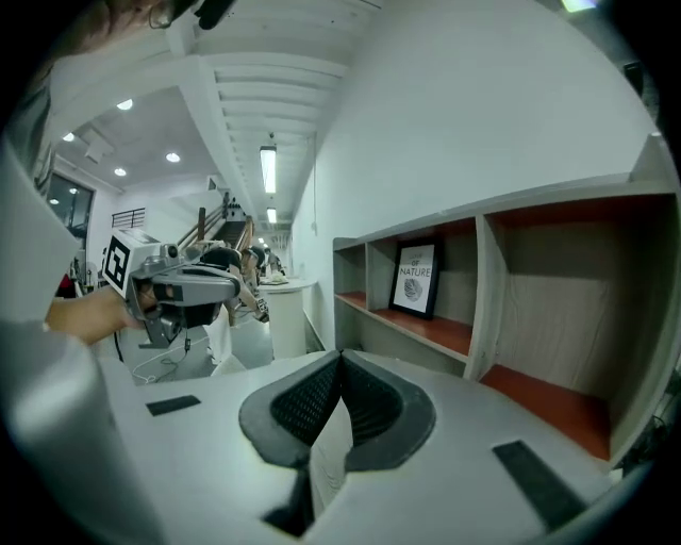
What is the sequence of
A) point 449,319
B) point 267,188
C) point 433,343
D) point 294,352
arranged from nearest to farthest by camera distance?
point 433,343 → point 449,319 → point 294,352 → point 267,188

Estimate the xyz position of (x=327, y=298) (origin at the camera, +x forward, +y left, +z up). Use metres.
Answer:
(1.389, 0.131, -0.224)

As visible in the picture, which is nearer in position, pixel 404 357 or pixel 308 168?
pixel 404 357

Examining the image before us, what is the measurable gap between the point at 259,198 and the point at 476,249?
4116 millimetres

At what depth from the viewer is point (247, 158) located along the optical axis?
6.288 ft

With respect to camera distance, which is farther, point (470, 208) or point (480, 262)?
point (470, 208)

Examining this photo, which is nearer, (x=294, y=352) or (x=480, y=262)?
(x=480, y=262)

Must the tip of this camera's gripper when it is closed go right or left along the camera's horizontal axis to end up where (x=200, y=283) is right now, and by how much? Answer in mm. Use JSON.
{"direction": "left", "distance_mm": 150}

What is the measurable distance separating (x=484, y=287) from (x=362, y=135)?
89.5cm

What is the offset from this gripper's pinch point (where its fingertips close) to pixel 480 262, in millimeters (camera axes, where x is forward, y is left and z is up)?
(74, -195, 68)

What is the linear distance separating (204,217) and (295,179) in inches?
116.87

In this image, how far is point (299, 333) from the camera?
1281mm

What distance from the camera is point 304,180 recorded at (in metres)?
2.227

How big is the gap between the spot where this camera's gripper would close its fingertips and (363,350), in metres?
0.756

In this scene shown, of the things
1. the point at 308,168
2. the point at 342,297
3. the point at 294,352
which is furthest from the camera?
the point at 308,168

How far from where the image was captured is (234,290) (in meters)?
0.170

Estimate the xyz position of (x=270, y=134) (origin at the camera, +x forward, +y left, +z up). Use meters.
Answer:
(1.551, 0.894, 1.733)

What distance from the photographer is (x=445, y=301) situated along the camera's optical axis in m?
0.359

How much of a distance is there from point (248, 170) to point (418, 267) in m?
3.089

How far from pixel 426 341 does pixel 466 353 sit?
0.079 metres

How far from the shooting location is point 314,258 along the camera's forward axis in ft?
5.766

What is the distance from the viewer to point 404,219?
0.486m

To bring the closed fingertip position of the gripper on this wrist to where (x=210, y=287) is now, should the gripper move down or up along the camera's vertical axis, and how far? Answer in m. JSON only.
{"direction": "up", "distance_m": 0.036}

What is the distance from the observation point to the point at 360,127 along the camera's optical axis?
2.276ft

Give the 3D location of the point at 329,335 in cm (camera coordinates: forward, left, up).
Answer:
(137.7, 11.5, -56.0)

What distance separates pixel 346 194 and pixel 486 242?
0.869 m

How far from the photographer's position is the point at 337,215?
1.054 meters
